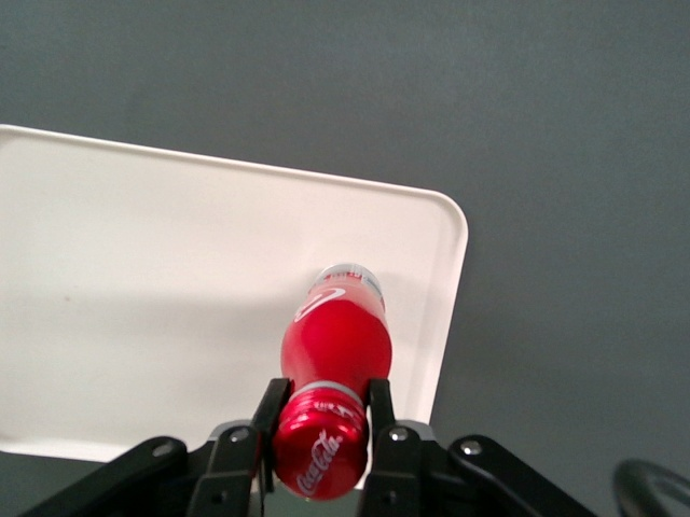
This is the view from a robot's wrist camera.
<question>Let me know the depth of the tray at pixel [141, 291]. Use centimeters. Answer in JSON.</question>
<answer>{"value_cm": 32.8}</answer>
<question>Along the viewing direction, how far away is the coke bottle? Use centimeters. Answer in JSON.</question>
<answer>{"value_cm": 15.2}</answer>
<question>How far back from the lens is the surface at [613, 323]? Use centimeters. Answer in JSON.</question>
<answer>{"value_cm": 36.3}</answer>
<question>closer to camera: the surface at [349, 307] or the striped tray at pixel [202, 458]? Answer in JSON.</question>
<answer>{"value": null}</answer>
